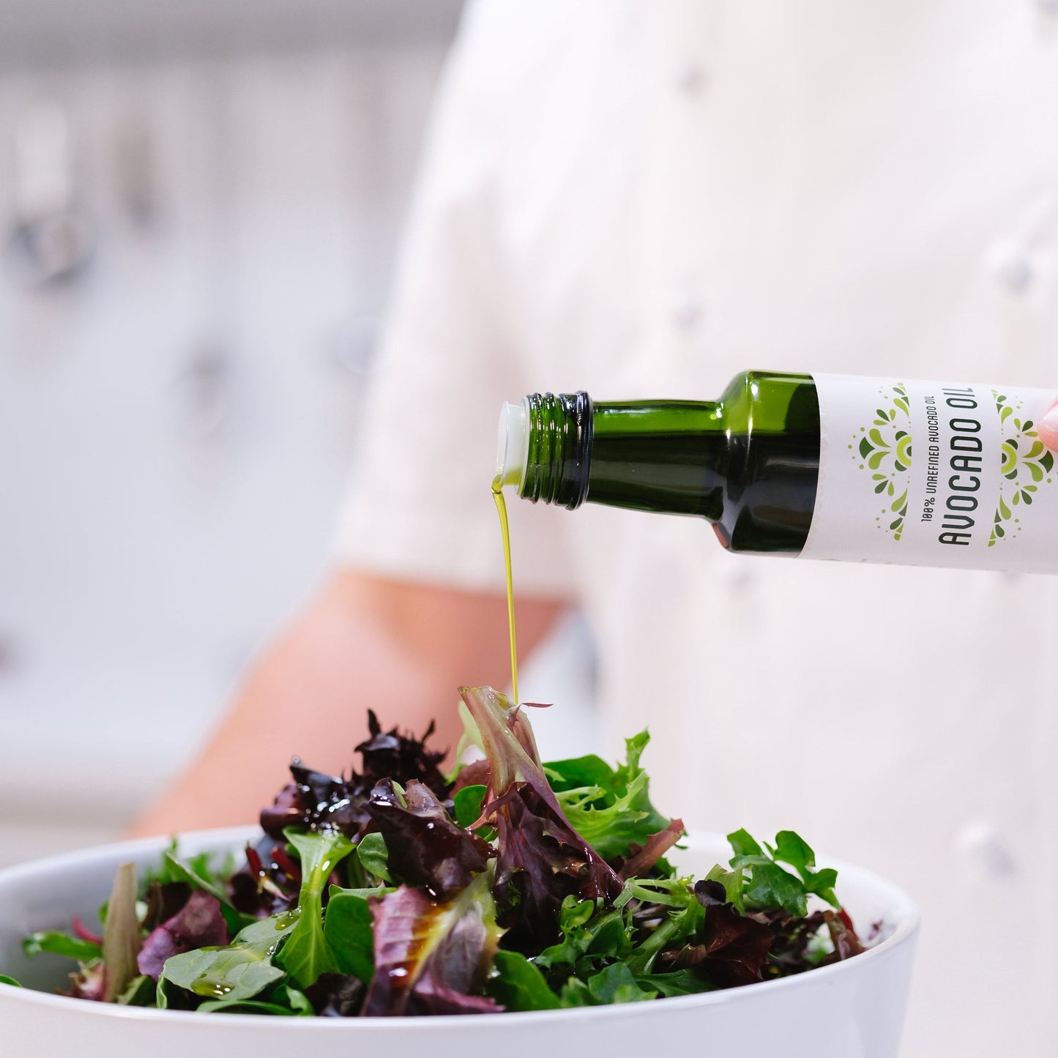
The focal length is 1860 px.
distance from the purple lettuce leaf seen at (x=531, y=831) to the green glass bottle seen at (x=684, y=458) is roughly 14.1 centimetres
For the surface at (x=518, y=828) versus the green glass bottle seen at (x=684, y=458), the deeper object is the green glass bottle seen at (x=684, y=458).
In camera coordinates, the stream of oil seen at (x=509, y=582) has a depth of 54.3 centimetres.
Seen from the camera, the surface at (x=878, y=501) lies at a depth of 50.2 centimetres.
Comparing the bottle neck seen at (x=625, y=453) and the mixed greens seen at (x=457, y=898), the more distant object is the bottle neck.
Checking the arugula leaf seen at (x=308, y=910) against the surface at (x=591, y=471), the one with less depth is the arugula leaf seen at (x=308, y=910).
